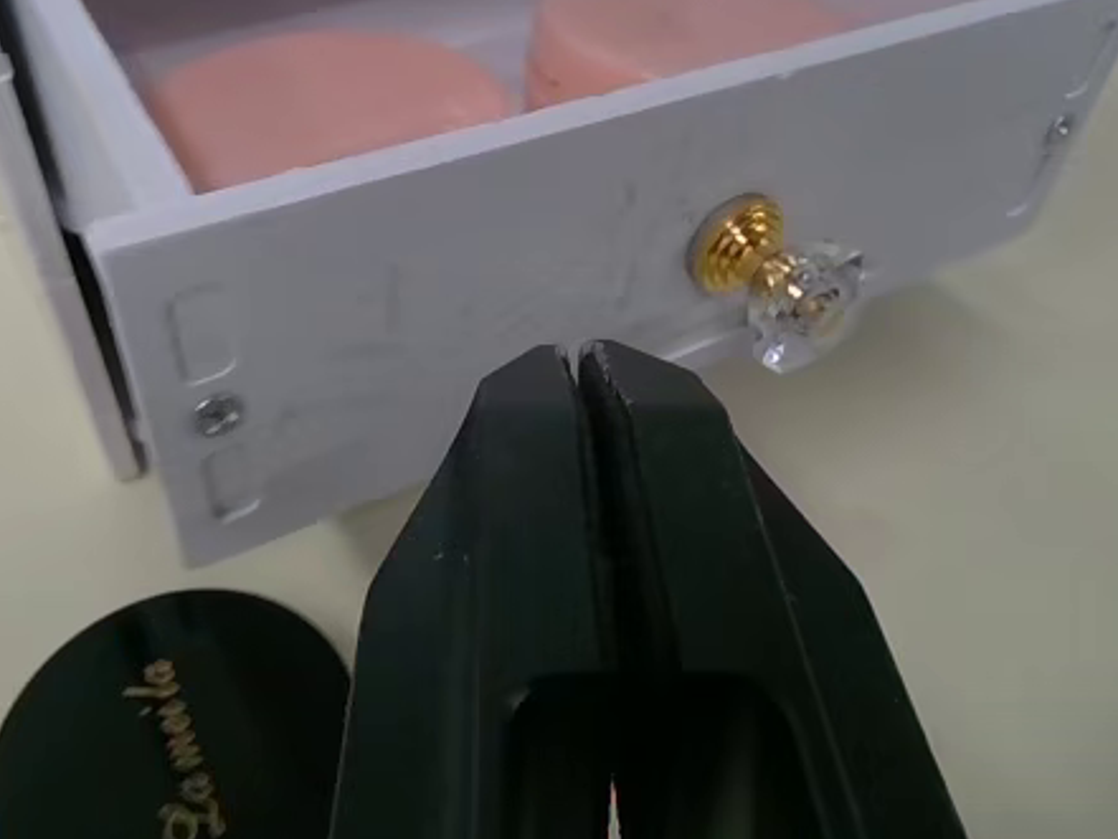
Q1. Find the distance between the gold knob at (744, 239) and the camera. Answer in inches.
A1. about 5 in

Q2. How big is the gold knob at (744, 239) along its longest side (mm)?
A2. about 15 mm

